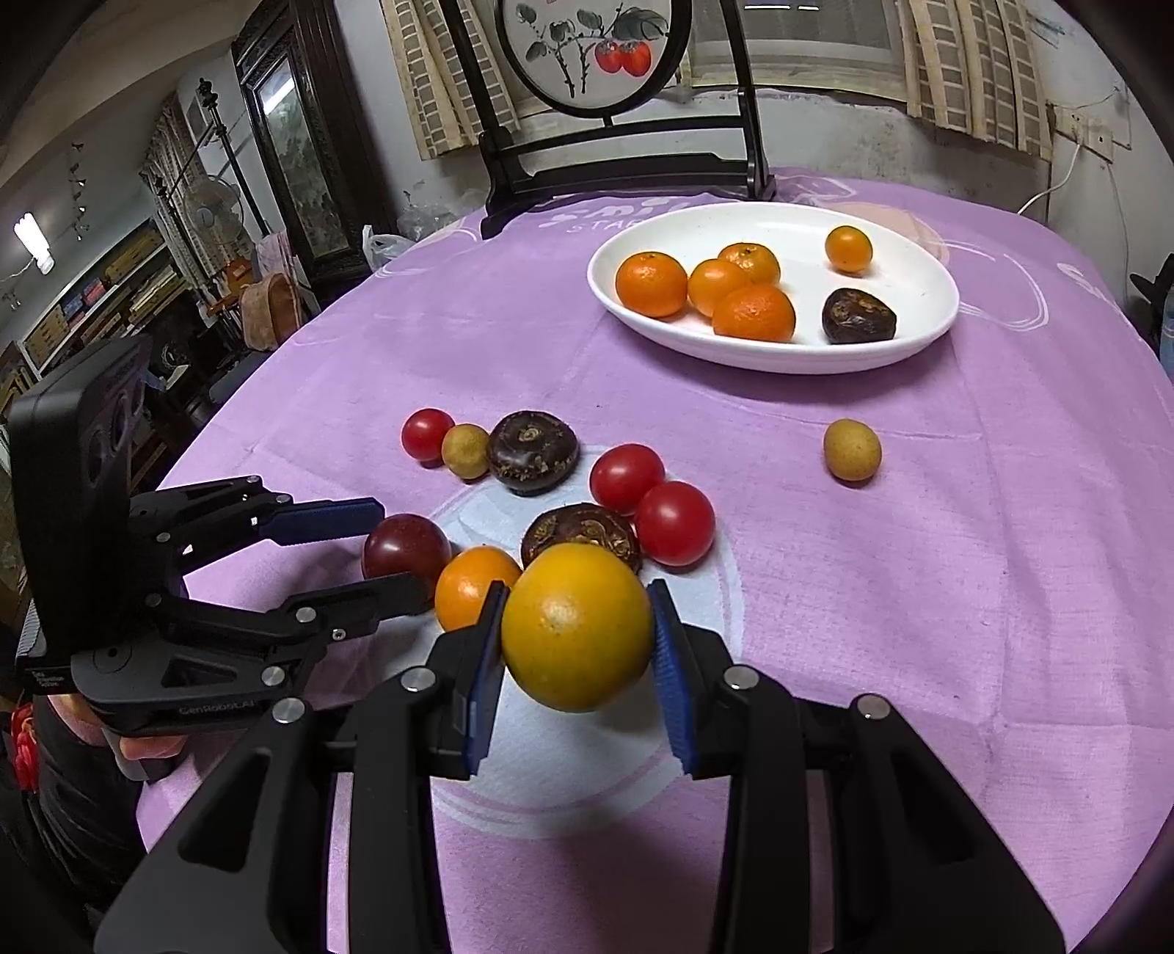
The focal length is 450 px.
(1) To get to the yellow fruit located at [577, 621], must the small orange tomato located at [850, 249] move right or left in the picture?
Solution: Left
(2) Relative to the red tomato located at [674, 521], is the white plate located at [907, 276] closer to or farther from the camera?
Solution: Farther
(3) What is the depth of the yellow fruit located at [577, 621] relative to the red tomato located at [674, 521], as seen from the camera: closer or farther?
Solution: Closer
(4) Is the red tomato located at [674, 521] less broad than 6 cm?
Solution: Yes
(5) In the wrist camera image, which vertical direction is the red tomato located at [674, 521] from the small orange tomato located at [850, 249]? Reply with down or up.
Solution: Down
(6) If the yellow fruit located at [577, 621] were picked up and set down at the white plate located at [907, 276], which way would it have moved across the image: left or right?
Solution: Right
